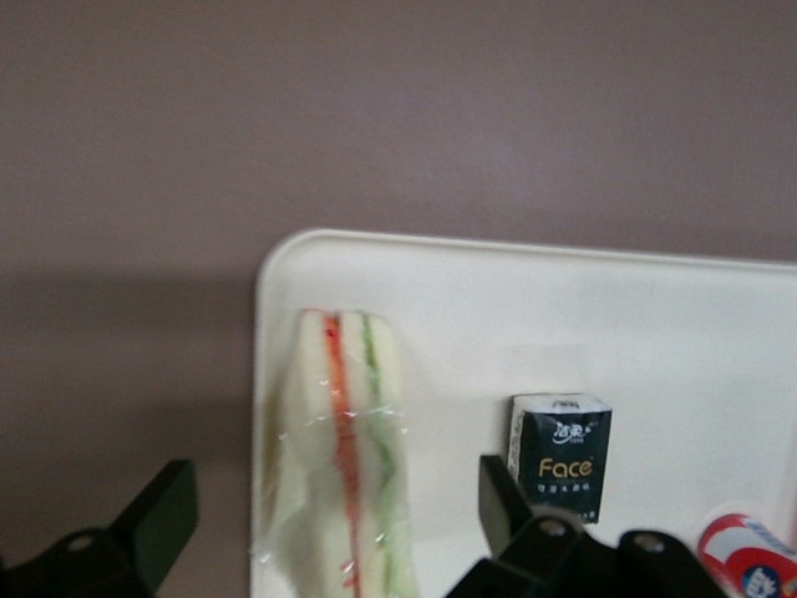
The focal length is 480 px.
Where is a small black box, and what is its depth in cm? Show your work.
Position in the image: (559, 455)
Opposite edges: (508, 451), (606, 460)
Size in pixels = √((606 - 508)² + (460 - 451)²) = 98 px
Physical size ≈ 5.5 cm
Distance = focal length × physical size / size in pixels = 480 × 5.5 / 98 = 26.9 cm
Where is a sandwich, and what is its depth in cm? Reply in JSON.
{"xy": [343, 462], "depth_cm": 22.2}
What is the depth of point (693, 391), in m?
0.317
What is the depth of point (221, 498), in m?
0.277
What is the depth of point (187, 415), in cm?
26.7
